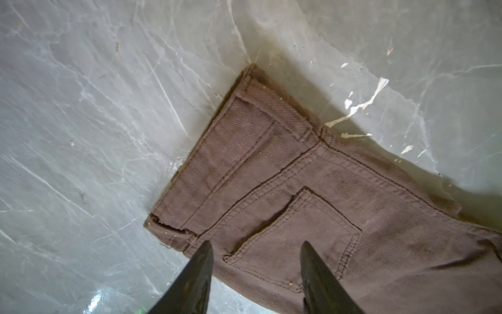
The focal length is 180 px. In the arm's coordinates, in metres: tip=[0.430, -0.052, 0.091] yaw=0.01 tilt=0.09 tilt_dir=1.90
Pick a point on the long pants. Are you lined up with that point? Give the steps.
Long pants: at (271, 168)
Going straight down, the gripper lands at: (254, 179)
Offset right in the picture ~ 0.015 m
Offset up in the picture ~ 0.011 m
Picture right, in the arm's axes = (cos(yaw), sin(yaw)) = (cos(0.01), sin(0.01)) = (1.000, 0.010)
Picture up, in the arm's axes = (-sin(yaw), cos(yaw)) = (-0.010, 1.000)
Move = offset right * picture right + offset up * picture up = 0.015 * (1.000, 0.010) + 0.011 * (-0.010, 1.000) = (0.015, 0.011) m
Goal = tip + move = (0.430, -0.052) + (0.015, 0.011) = (0.445, -0.041) m
Distance to move = sqrt(0.015**2 + 0.011**2) = 0.019 m
Lined up (within 0.02 m)? 0.019 < 0.02, so yes
